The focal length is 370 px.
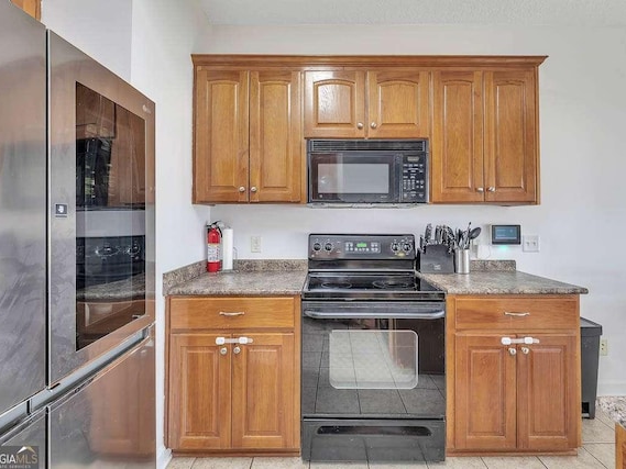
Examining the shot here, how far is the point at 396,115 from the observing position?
2.16 meters

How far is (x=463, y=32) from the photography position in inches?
97.6

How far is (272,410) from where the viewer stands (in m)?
1.80

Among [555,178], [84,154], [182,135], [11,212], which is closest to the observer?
[11,212]

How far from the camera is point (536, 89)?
2122 millimetres

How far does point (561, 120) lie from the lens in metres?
2.44

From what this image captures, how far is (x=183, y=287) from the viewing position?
6.13 ft

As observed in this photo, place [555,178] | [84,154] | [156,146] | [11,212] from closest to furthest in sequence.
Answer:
[11,212]
[84,154]
[156,146]
[555,178]

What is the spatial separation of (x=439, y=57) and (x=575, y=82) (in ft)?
3.61

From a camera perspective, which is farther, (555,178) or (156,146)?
(555,178)

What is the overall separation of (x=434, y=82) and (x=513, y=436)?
1.95 m

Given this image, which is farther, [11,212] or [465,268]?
[465,268]

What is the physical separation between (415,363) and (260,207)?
140 centimetres

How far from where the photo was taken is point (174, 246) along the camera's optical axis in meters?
1.92

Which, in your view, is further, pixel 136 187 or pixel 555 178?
pixel 555 178

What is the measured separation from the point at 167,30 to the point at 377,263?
176 cm

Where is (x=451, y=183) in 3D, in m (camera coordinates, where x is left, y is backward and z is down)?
(-0.83, -2.15, -0.30)

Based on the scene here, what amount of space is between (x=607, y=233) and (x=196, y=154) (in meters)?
2.75

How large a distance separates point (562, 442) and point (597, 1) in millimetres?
2535

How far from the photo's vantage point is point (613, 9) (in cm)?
225

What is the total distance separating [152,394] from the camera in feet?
4.57

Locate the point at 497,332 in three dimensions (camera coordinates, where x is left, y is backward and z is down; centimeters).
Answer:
(-92, -179, 49)

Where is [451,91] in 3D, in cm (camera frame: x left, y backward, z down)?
(-82, -214, -85)
